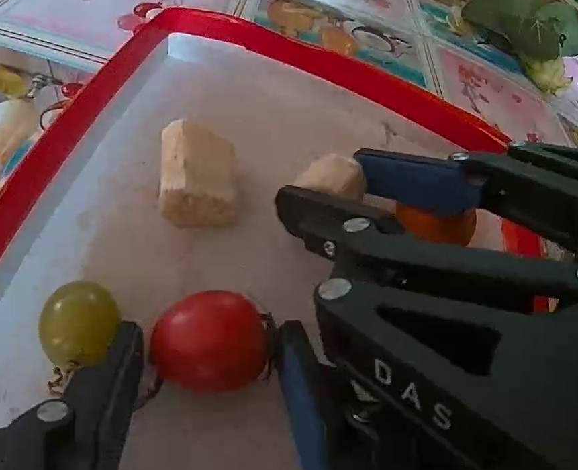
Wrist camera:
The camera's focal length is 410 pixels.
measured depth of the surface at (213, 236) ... 14.8 centimetres
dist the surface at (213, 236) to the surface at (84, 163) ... 6.0 centimetres
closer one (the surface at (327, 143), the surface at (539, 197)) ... the surface at (539, 197)
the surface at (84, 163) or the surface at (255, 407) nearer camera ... the surface at (255, 407)
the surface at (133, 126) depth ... 16.4 centimetres
